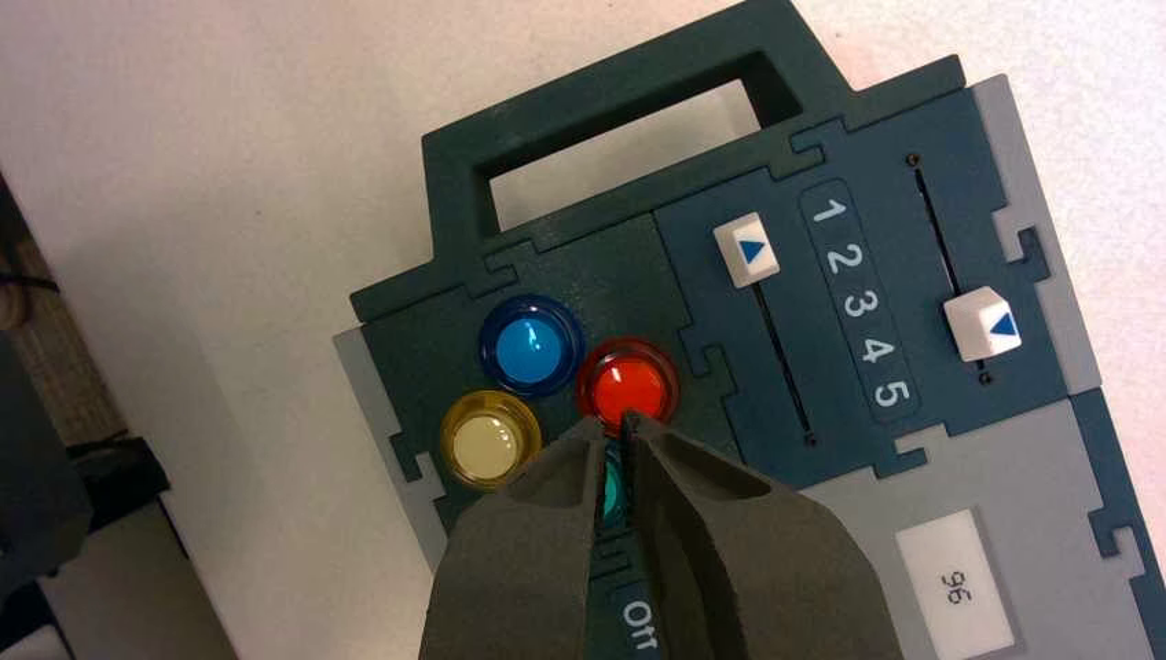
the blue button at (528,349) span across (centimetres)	2.0
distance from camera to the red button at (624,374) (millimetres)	177
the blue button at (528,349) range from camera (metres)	0.178
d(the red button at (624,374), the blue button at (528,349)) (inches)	1.2
